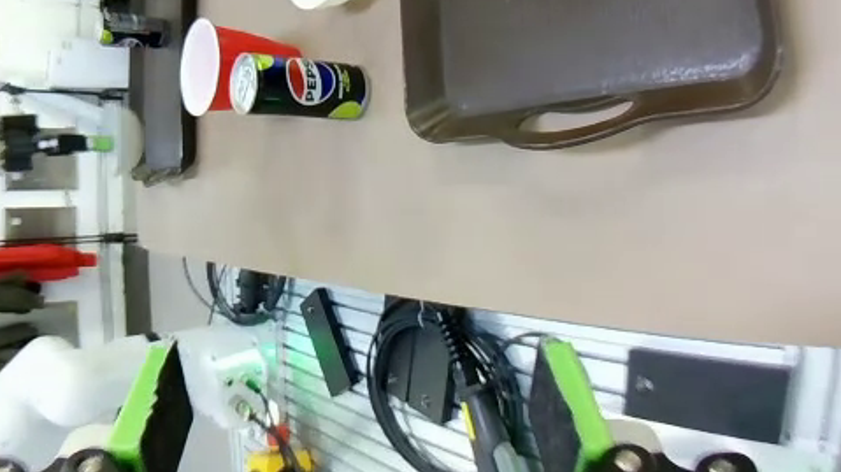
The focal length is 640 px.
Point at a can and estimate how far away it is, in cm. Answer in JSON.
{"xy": [265, 83], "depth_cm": 50.7}
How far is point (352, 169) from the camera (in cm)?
59.3
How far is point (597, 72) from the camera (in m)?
0.37
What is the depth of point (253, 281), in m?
1.01
